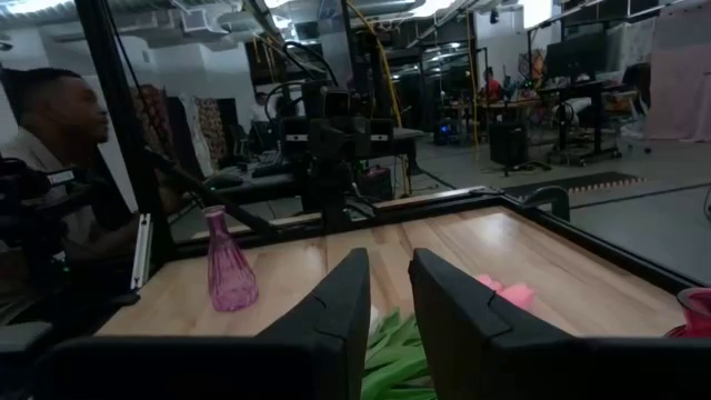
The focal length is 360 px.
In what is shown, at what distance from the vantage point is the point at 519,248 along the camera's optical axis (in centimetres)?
56.5

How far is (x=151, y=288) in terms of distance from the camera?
614 mm

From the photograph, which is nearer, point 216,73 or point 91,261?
point 91,261

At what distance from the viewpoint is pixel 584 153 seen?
14.008 feet

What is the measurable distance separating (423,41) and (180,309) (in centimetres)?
547.9

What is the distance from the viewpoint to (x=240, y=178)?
1.165 meters

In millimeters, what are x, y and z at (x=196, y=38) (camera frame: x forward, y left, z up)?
(4706, 2140, 2146)

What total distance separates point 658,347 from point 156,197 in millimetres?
786

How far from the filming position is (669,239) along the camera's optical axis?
2.163m

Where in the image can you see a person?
(50,111)

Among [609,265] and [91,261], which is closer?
[609,265]

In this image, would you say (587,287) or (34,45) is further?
(34,45)

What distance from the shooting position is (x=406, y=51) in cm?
517.9

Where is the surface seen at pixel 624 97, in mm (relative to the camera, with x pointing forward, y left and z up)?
(4344, -3245, 1269)

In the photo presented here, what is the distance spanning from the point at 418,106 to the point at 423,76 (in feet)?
1.432

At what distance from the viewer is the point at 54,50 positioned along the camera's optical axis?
355.7 cm

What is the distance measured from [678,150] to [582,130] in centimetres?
99.1

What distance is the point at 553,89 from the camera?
4299 millimetres
